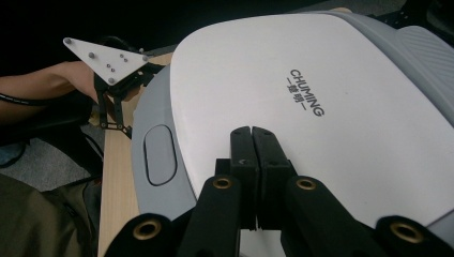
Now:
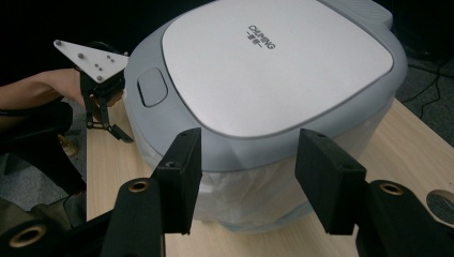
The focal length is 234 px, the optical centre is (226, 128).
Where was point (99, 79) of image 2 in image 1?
[110, 82]
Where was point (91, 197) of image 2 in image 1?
[106, 196]
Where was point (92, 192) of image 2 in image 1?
[108, 191]
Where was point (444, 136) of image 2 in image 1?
out of view
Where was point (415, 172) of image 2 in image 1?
out of view
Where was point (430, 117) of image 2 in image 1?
out of view
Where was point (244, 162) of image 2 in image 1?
out of view
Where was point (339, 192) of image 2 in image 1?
on the gripper
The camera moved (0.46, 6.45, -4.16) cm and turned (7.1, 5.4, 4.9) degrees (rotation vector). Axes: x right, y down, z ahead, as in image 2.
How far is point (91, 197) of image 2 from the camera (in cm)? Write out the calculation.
In image 1: (106, 196)
Lens distortion: small
With the camera's turn undone = (106, 196) rotated by (-7.1, -5.4, -4.9) degrees = (78, 246)
Parallax in y = 246 − 197 = 49 px
Pixels from centre = 246 − 128 = 118 px
Depth = (focal length × move down − pixels from centre × move ahead) / parallax = (234 × 6.45 − 118 × (-4.16)) / 49 = (1509.3 − (-490.88)) / 49 = 2000.18 / 49 = 40.8 cm
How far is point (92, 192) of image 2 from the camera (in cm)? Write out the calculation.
In image 1: (108, 191)
Lens distortion: small
With the camera's turn undone = (108, 191) rotated by (-7.1, -5.4, -4.9) degrees = (80, 240)
Parallax in y = 240 − 192 = 48 px
Pixels from centre = 240 − 128 = 112 px
Depth = (focal length × move down − pixels from centre × move ahead) / parallax = (234 × 6.45 − 112 × (-4.16)) / 48 = (1509.3 − (-465.92)) / 48 = 1975.22 / 48 = 41.2 cm
